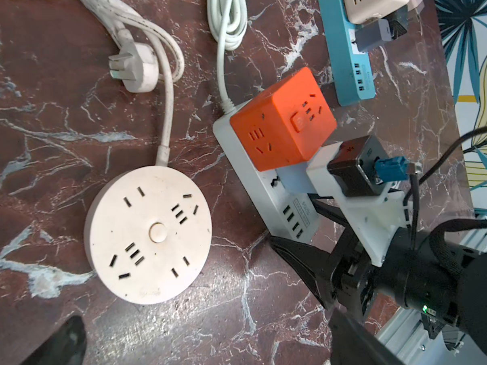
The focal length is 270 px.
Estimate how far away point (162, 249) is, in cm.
21.4
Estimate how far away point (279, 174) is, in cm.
28.3
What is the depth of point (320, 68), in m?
0.39
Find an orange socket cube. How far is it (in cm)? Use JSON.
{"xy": [284, 125], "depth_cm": 21.6}
